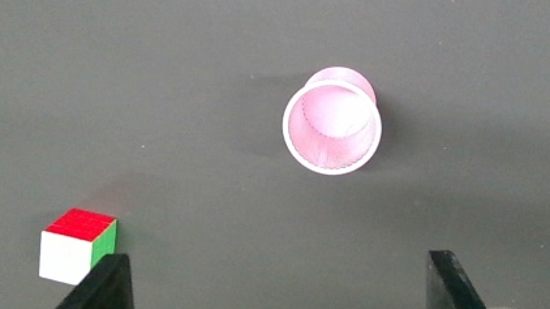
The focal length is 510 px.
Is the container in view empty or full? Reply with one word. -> Empty
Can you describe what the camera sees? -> A pink cup and a cube with red, white and green faces rest on a plain grey surface. The cup is towards the top of the view, right of centre, and the cube is at the lower left. Two dark gripper fingers show at the bottom edge.
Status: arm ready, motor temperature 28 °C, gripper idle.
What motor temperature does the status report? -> The reported motor temperature is 28 °C.
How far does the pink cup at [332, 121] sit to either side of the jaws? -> 3.1 cm right
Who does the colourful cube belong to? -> I can't tell from the photo who owns the cube.
